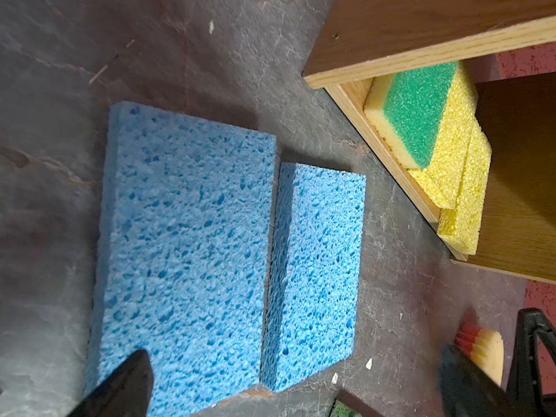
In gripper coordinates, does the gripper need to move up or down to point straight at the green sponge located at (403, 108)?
up
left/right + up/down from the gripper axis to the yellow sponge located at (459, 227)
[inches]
6.4 inches to the right; 3.7 inches down
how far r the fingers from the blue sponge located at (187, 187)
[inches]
3.1 inches
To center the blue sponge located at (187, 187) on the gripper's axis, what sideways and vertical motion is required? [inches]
1.7 inches to the left; 0.9 inches up
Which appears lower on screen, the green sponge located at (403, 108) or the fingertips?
the fingertips
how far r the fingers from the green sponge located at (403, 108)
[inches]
6.9 inches
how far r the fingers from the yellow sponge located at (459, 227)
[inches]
10.9 inches
